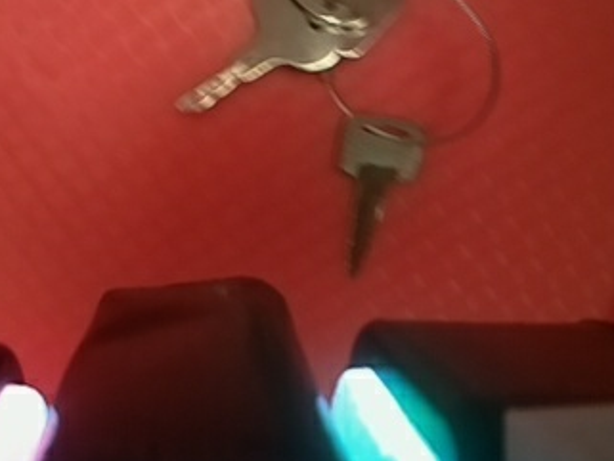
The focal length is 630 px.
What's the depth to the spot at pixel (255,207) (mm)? 193 millimetres
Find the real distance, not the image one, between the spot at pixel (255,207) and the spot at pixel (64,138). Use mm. 61 millimetres
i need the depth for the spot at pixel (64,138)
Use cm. 17.9 centimetres
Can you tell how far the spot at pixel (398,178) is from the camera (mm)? 192 millimetres
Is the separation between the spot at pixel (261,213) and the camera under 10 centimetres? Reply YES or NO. NO
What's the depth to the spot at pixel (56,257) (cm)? 19.1 centimetres
